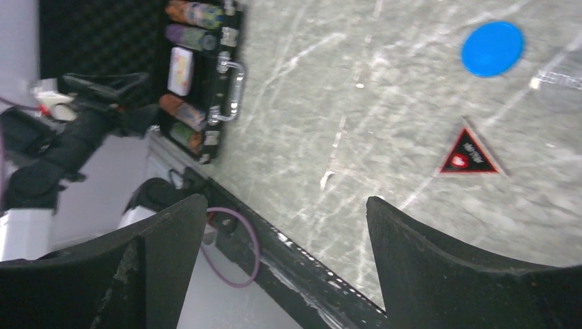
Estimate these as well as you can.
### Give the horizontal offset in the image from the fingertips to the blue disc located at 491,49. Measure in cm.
19.0cm to the right

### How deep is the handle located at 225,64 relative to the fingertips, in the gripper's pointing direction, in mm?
375mm

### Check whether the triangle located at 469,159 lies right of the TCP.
Yep

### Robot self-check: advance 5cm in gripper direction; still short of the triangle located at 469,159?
Yep

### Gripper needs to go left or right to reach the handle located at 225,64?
Left

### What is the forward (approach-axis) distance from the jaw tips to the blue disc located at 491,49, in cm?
18.0cm

